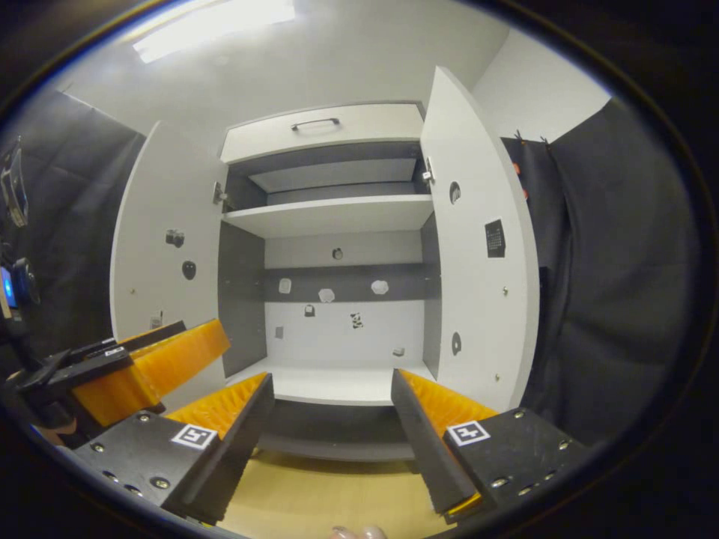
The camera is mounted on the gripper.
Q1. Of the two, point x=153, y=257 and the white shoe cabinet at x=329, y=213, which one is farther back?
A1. The white shoe cabinet at x=329, y=213.

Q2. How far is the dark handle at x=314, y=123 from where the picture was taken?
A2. 47.1 centimeters.

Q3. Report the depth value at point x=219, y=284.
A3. 50.0 centimeters.

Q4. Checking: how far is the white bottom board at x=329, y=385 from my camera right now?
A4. 48.7 centimeters.

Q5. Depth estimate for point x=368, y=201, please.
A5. 46.1 centimeters.

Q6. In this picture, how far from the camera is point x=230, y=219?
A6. 51.8 centimeters.

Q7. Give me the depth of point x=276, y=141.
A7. 47.2 centimeters.

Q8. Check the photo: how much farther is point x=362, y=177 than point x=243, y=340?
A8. 10.2 centimeters.

